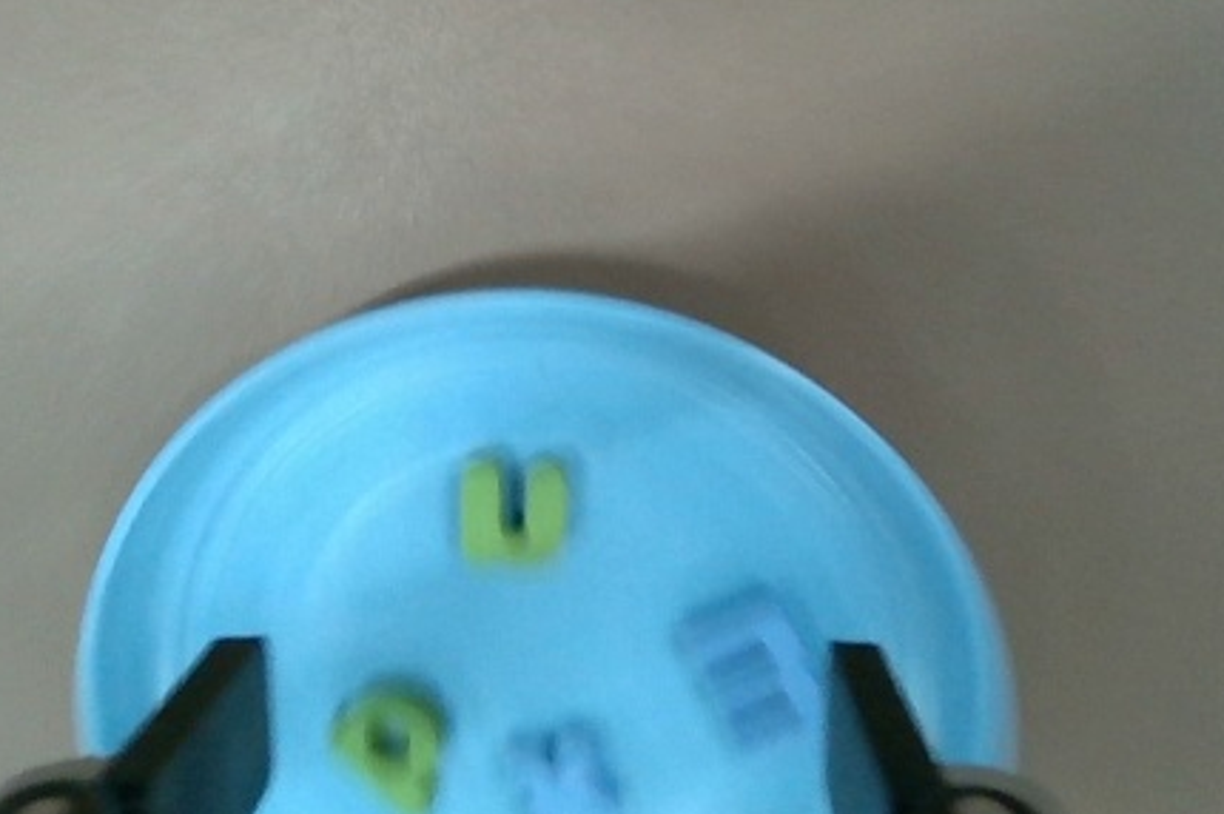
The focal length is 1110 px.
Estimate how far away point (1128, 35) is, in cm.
22.6
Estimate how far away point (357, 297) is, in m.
0.25
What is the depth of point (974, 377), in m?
0.24
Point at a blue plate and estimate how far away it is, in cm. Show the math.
Location: (750, 527)
Opposite edges: (83, 630), (997, 630)
Size in the image = 997 - 83 = 914 px
Real size: about 19.4 cm
Distance = focal length * real size / size in the image = 1110 * 19.4 / 914 = 23.6 cm
